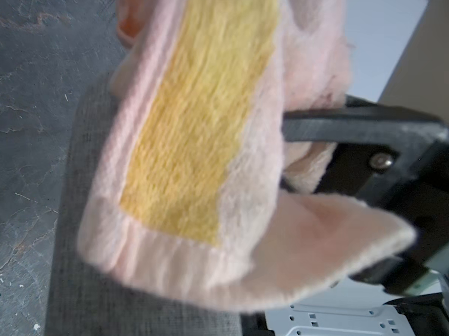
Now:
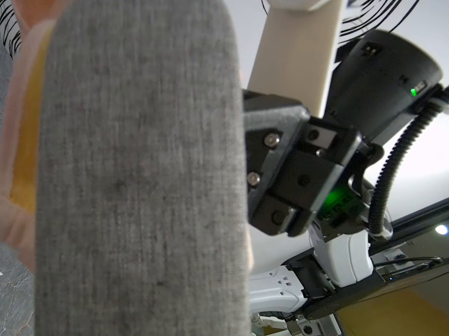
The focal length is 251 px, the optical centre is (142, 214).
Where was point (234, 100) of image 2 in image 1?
moved
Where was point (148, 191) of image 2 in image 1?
moved
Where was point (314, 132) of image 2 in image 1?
moved
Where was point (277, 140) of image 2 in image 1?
moved
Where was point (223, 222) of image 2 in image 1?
moved
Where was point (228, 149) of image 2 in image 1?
moved
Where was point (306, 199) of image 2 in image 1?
moved
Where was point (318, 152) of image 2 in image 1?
moved
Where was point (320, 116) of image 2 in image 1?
moved
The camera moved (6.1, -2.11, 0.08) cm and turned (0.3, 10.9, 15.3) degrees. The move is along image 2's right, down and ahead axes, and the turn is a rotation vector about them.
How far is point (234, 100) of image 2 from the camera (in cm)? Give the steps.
Same point in image 1: it moved, so can't triangulate
Depth ≈ 6.4 cm
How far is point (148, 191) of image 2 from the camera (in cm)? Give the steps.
Same point in image 1: it moved, so can't triangulate
Depth ≈ 6.4 cm
